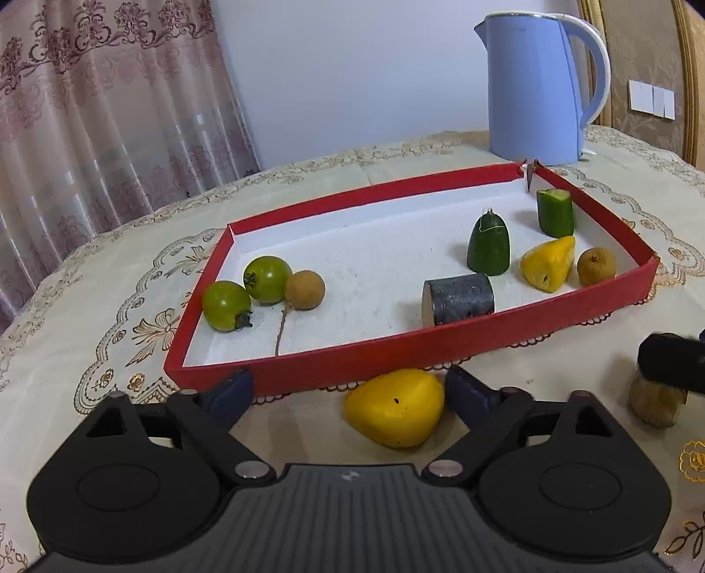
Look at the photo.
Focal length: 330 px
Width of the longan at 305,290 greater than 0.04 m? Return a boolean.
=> false
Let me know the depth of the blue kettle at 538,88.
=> Close to 33.1 cm.
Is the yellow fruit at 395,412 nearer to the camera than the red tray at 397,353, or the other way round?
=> The yellow fruit is nearer the lens.
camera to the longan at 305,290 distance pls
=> Around 21.3 cm.
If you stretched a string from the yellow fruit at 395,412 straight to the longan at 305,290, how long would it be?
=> ~10.9 cm
